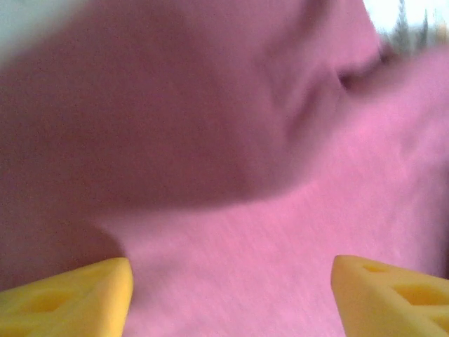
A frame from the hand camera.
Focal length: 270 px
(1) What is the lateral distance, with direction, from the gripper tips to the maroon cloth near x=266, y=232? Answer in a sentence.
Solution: I'd say 0.016 m right.
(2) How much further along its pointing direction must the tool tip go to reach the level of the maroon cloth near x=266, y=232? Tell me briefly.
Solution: The maroon cloth near x=266, y=232: 0.028 m.
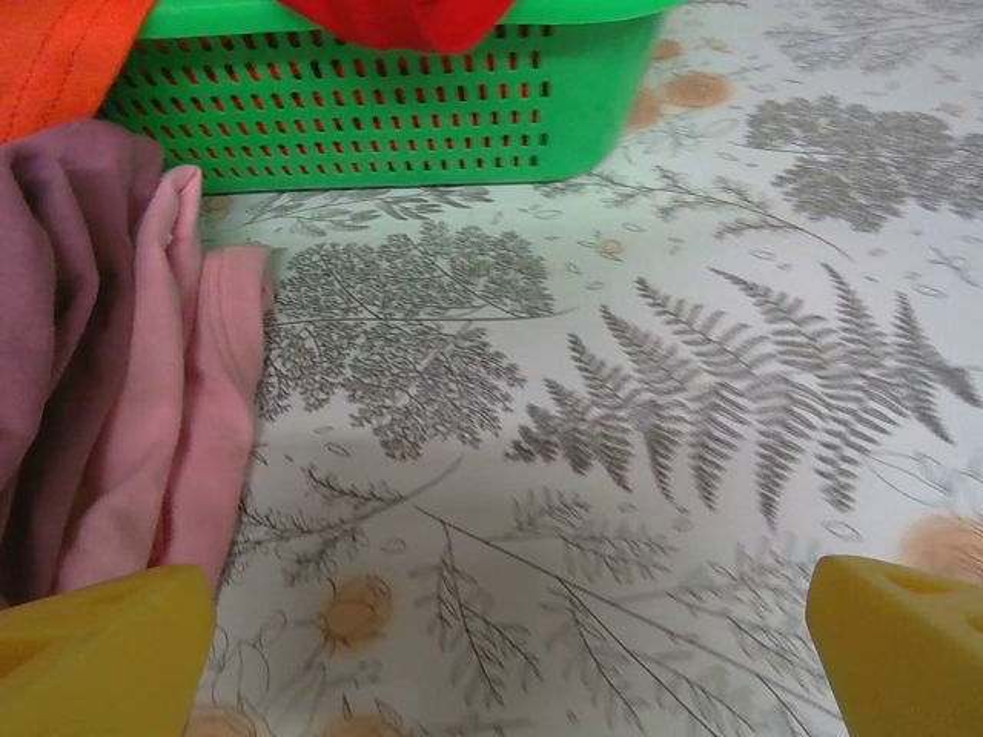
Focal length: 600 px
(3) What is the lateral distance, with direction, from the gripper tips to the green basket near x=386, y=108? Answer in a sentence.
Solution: I'd say 0.042 m left.
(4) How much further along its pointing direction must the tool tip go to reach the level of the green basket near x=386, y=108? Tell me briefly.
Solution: The green basket near x=386, y=108: 0.164 m.
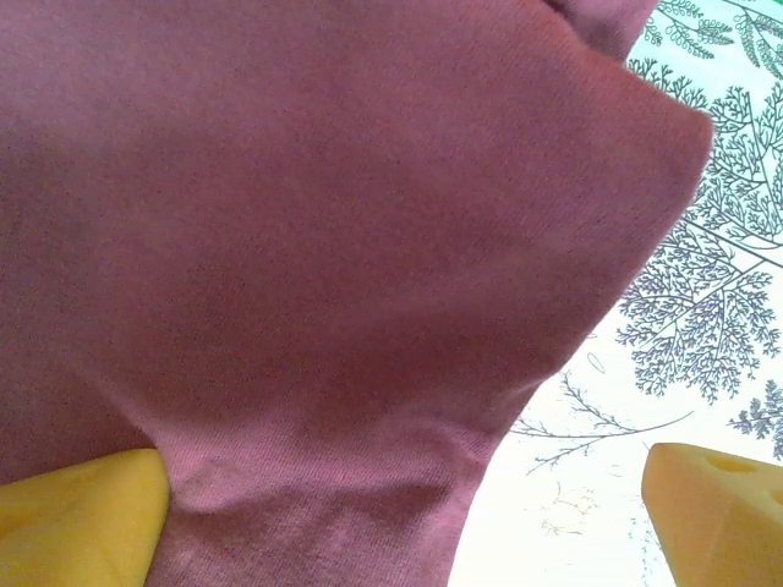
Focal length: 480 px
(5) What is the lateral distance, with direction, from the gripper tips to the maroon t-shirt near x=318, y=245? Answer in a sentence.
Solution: I'd say 0.020 m left.
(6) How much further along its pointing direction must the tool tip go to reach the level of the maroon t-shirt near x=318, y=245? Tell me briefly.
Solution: The maroon t-shirt near x=318, y=245: 0.037 m.
